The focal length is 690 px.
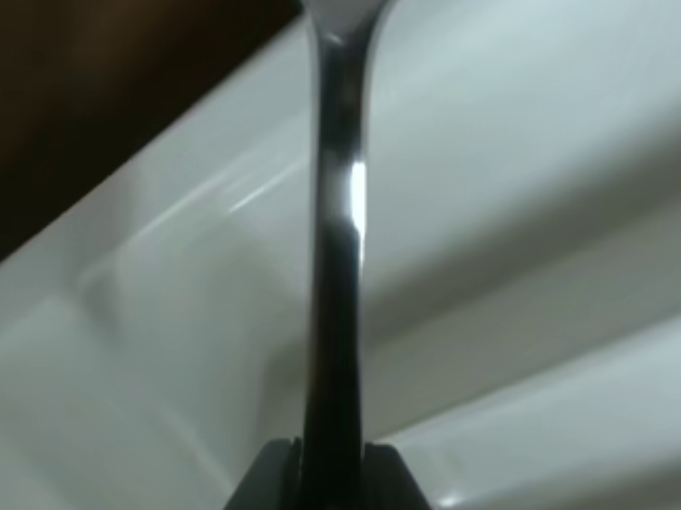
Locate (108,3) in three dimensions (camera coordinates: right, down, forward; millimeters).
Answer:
(-84, -92, 242)

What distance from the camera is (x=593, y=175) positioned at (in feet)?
0.70

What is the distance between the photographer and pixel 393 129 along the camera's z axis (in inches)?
8.98

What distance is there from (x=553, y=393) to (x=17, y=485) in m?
0.23

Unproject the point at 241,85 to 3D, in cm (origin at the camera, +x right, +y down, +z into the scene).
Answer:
(-2.8, -4.8, 19.1)

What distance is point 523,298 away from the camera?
0.23m

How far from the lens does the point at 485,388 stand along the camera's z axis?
223 mm

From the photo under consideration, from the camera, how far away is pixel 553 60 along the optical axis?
205 millimetres

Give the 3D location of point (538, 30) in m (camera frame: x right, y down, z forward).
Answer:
(0.059, -0.067, 0.203)

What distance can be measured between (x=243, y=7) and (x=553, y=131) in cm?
11.0

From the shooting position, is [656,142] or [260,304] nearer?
[656,142]

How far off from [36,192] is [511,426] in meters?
0.21

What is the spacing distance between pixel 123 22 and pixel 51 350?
0.430ft

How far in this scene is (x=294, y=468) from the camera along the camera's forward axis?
0.09m

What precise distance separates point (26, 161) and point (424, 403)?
0.19m

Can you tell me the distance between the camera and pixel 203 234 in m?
0.26

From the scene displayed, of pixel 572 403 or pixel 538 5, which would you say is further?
pixel 572 403

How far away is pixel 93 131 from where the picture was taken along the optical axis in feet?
0.87

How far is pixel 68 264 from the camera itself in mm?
234

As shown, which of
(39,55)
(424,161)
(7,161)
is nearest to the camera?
(424,161)

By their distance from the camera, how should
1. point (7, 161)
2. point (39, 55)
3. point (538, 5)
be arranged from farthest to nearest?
1. point (7, 161)
2. point (39, 55)
3. point (538, 5)

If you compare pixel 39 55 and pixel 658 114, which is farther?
pixel 39 55

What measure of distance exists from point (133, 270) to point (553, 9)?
0.16 meters
